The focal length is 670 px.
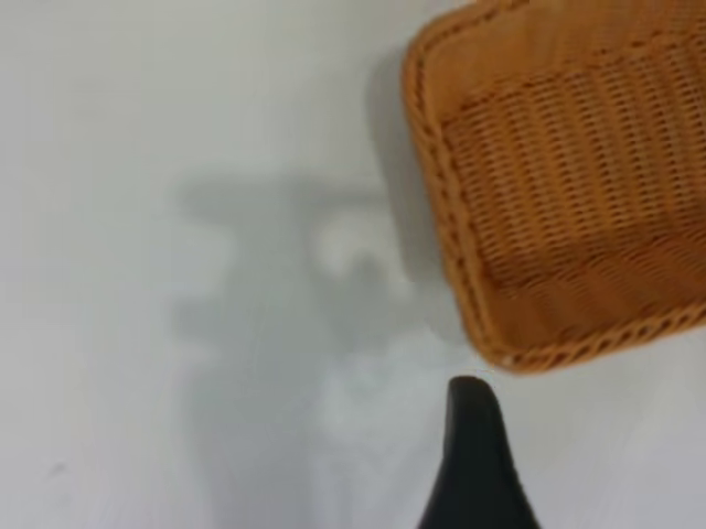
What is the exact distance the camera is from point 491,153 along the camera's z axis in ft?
1.470

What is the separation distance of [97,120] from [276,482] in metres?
0.267

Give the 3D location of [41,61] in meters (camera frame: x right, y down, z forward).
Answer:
(-0.202, -0.134, 0.432)

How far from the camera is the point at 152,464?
1.498 feet

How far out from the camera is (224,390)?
457 mm

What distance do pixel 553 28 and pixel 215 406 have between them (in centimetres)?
32.2

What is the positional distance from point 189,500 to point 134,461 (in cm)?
4.6

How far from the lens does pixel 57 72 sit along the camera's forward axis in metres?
0.433

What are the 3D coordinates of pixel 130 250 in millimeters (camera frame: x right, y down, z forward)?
(-150, -14, 444)

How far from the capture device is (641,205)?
1.504 ft

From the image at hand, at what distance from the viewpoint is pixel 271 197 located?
451mm

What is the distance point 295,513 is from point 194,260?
0.381m

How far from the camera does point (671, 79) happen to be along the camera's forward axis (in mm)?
454

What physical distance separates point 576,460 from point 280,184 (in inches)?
11.14

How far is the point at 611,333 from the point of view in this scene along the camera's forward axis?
15.53 inches

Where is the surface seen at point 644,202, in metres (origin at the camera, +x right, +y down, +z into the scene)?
(0.191, -0.047, 0.458)

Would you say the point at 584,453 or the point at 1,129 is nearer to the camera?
the point at 1,129

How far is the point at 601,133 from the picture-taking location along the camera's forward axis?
0.455m

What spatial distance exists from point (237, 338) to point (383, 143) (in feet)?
0.539
